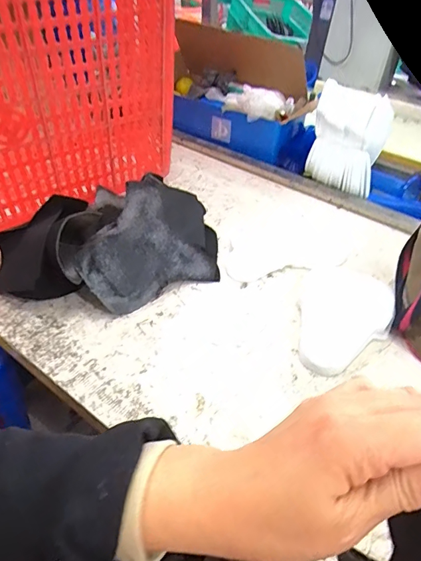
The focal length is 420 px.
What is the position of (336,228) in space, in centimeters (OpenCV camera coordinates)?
(21.1, -8.7, 70.8)

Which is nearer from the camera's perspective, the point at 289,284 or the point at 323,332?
the point at 323,332

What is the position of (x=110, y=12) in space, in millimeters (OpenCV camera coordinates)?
(-127, -343, 541)

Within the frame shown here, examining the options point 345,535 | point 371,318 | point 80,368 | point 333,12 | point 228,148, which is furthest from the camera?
point 333,12

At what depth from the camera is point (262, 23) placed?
2181 millimetres

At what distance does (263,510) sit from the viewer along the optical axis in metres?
0.191

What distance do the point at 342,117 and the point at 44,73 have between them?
0.490 meters

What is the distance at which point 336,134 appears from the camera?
0.756m

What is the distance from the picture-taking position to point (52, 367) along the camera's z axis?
0.497 meters

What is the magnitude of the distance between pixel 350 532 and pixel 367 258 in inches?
20.41

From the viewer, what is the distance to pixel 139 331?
1.770 feet

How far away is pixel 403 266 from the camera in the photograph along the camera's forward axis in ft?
1.881

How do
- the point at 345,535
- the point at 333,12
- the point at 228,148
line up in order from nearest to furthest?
the point at 345,535 < the point at 228,148 < the point at 333,12

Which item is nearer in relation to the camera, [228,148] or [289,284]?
[289,284]

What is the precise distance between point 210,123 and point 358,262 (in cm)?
44.8

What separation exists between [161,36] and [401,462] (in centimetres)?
60.4

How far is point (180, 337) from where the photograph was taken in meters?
0.534

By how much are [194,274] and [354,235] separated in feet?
0.931

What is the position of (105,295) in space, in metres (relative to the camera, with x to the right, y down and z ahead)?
(-0.134, 0.019, 0.542)

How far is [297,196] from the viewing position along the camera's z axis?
30.66 inches

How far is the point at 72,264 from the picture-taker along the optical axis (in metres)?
0.540

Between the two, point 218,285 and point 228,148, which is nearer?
point 218,285

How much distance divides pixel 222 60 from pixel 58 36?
1.562 feet
